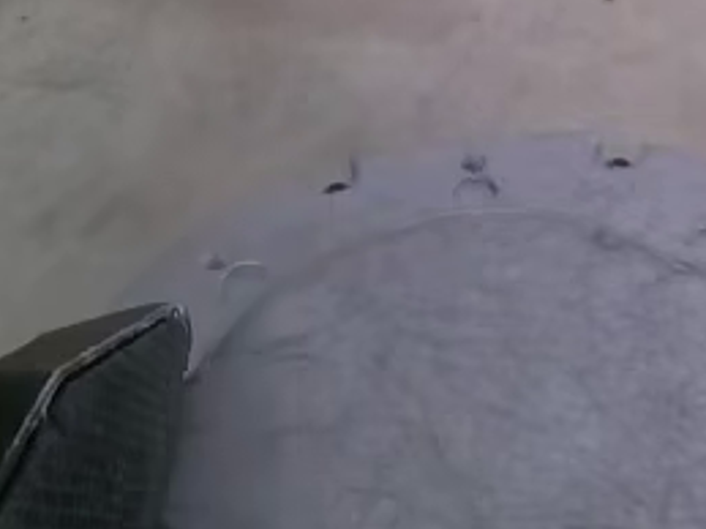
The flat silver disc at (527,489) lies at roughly 9.1cm from the camera.
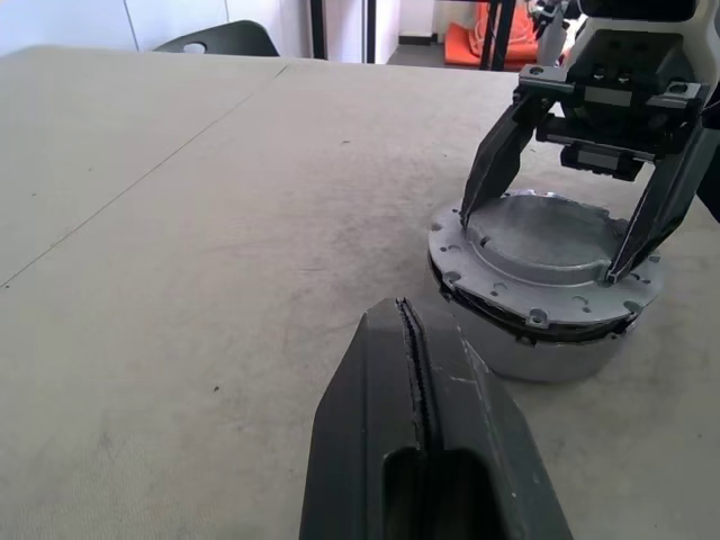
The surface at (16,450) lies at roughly 15.2cm from the camera.
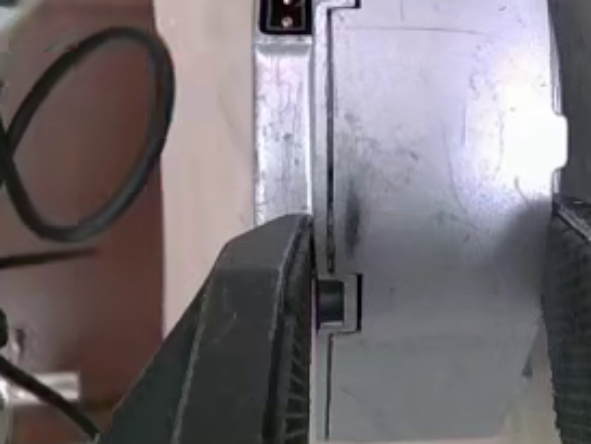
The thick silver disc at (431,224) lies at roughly 9.3cm from the camera.
